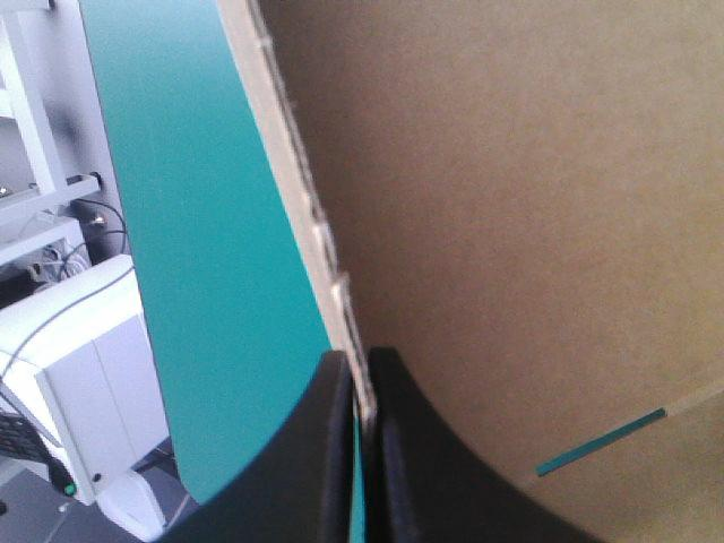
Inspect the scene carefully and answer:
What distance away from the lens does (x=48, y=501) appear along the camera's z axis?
2467 millimetres

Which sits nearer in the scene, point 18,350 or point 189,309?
point 189,309

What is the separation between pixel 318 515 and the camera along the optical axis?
63mm

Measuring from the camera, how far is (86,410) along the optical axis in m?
1.729

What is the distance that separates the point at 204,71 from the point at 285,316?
0.180 metres

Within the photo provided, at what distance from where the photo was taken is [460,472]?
72 millimetres

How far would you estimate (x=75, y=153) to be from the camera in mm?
2110

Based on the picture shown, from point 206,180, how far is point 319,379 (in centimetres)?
32.6

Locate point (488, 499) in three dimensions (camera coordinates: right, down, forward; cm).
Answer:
(1.5, 3.0, 6.6)

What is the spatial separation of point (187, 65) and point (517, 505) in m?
0.356

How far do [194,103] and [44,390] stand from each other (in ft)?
5.122

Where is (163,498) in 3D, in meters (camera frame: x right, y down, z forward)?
(-0.743, 0.978, 2.165)

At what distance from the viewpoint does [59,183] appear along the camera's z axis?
2.079 meters

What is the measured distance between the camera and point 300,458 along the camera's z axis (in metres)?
0.077

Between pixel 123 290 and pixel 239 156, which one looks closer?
pixel 239 156

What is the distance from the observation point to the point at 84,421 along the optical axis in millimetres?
1734

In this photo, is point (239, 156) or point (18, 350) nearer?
point (239, 156)

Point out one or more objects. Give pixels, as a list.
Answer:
- box (508,204)
